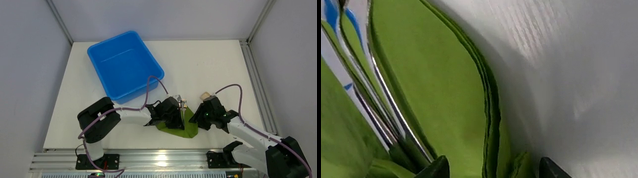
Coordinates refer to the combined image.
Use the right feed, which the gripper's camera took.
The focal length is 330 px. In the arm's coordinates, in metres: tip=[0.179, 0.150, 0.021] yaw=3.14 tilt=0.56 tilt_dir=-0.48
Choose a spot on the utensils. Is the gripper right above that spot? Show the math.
Utensils: at (337, 23)
Going straight down, the gripper lands at: (492, 164)
Error right in the picture ≈ -0.086 m
Error up in the picture ≈ 0.049 m
Picture right, in the arm's axes = (cos(yaw), sin(yaw)) = (cos(3.14), sin(3.14)) = (-1.000, 0.002)
Picture up, in the arm's axes = (-sin(yaw), cos(yaw)) = (-0.002, -1.000)
Move = error right × picture right + error up × picture up = -0.086 × (-1.000, 0.002) + 0.049 × (-0.002, -1.000) = (0.086, -0.049) m
Target = tip + move = (0.179, 0.150) + (0.086, -0.049) = (0.265, 0.101) m
Length of the move = √(0.086² + (-0.049)²) = 0.099 m
Lined up (within 0.02 m)? 0.099 ≥ 0.02, so no
